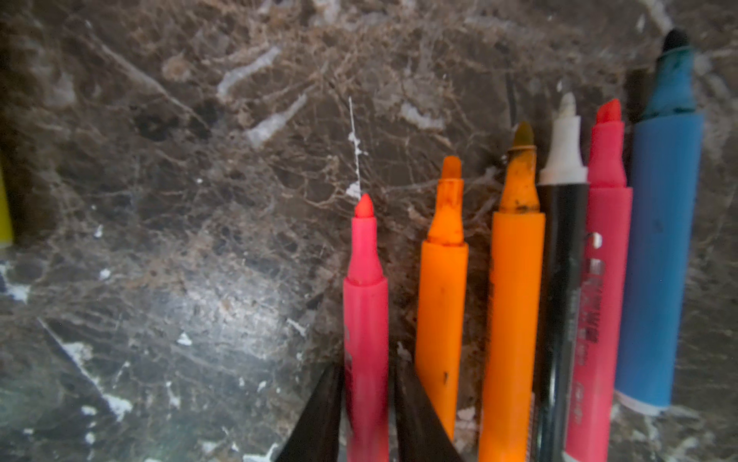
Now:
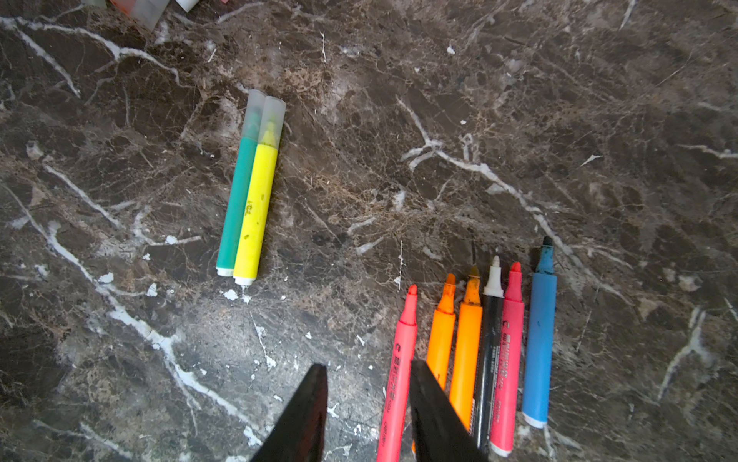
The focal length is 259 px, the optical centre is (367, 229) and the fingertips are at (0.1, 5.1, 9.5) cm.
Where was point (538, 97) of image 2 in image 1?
out of view
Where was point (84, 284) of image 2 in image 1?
out of view
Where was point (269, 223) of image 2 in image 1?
[12, 105]
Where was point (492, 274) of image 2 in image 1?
[561, 137]
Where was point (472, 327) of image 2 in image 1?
[525, 260]
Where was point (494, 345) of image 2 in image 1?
[572, 287]
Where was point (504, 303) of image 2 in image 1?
[590, 196]
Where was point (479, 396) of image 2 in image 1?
[545, 387]
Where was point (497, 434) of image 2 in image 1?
[580, 443]
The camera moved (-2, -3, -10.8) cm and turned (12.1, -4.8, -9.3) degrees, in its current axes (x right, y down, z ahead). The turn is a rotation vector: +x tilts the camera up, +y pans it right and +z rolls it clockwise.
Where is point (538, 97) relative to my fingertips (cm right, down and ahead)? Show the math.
In image 1: out of view, so can't triangulate
Depth: about 20.6 cm
Right of the camera: about 13.6 cm
Down from the camera: about -9.8 cm
Offset = (right, down, depth) - fingertips = (13.6, -9.8, 20.6) - (0.1, 5.1, 9.5) = (13.5, -14.9, 11.1) cm
If I closed now, would that point be between the fingertips? no
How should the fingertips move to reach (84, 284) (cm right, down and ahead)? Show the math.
In image 1: out of view, so can't triangulate
Depth: about 20.6 cm
Right of the camera: about -22.6 cm
Down from the camera: about 4.1 cm
Offset = (right, down, depth) - fingertips = (-22.6, 4.1, 20.6) - (0.1, 5.1, 9.5) = (-22.7, -1.0, 11.1) cm
If I closed now, would that point be between the fingertips? no
